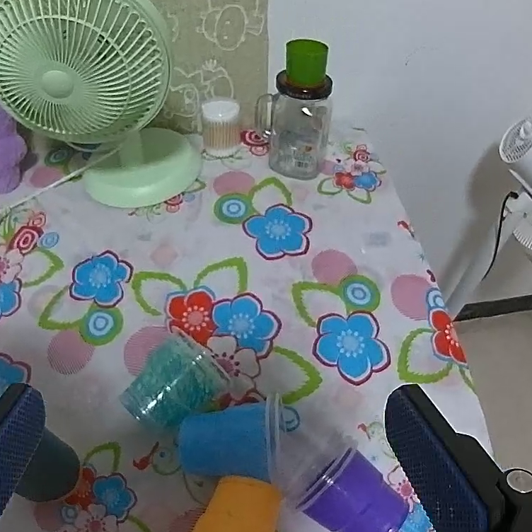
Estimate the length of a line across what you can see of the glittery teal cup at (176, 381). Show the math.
True size ≈ 8.4 cm
Edge pixels: (136, 418), (209, 352)
Apparent size = √((209 − 136)² + (418 − 352)²) = 98 px
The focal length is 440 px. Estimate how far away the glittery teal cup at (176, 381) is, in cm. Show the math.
Depth = focal length × true size ÷ apparent size = 440 × 8.4 ÷ 98 = 37.7 cm
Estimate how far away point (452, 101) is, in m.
0.65
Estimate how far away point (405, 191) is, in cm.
81.8
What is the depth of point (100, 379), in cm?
41.9
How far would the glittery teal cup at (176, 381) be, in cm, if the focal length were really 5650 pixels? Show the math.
Depth = focal length × true size ÷ apparent size = 5650 × 8.4 ÷ 98 = 484.3 cm
